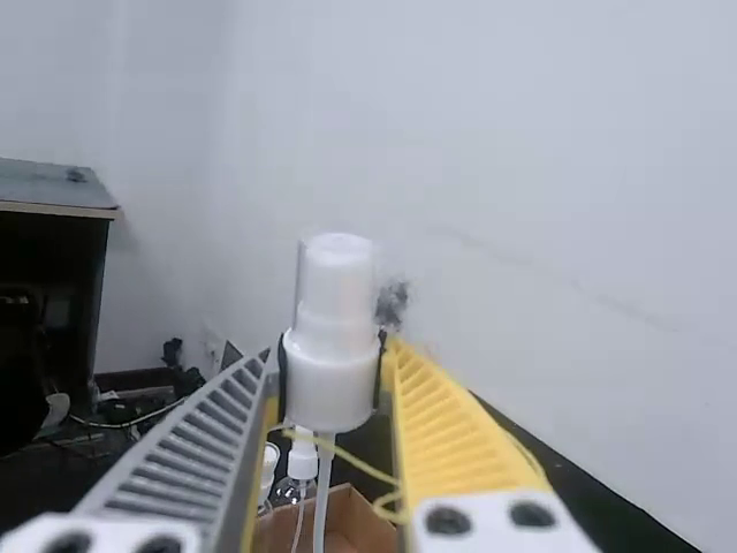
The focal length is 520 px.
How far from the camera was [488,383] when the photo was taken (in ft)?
2.143

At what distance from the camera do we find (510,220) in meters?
0.631

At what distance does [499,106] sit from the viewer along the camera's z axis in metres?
0.641

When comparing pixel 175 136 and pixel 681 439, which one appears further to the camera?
pixel 175 136

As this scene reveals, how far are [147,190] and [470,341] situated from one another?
0.805 m

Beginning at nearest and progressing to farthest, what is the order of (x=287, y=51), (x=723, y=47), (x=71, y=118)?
(x=723, y=47) < (x=287, y=51) < (x=71, y=118)

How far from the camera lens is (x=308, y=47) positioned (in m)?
0.897

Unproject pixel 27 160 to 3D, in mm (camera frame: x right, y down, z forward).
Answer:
(-664, -217, 1065)

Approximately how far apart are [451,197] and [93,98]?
80.3 cm

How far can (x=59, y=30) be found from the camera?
3.354 ft

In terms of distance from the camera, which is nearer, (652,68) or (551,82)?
(652,68)

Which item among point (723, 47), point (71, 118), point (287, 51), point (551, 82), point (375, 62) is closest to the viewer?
point (723, 47)

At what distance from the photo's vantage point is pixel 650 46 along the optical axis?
20.49 inches

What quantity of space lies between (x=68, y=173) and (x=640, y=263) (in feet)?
3.481

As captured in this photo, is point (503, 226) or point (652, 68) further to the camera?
point (503, 226)

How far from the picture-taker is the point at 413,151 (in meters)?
0.737

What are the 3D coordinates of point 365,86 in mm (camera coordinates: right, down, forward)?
(17, -277, 804)

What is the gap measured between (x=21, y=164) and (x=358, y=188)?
72.2 centimetres

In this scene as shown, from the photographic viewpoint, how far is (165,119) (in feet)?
3.656

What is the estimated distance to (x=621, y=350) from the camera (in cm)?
54.1

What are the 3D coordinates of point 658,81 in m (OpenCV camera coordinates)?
(0.298, -0.183, 0.514)

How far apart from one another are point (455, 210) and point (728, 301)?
1.035 feet

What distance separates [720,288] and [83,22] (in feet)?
3.750
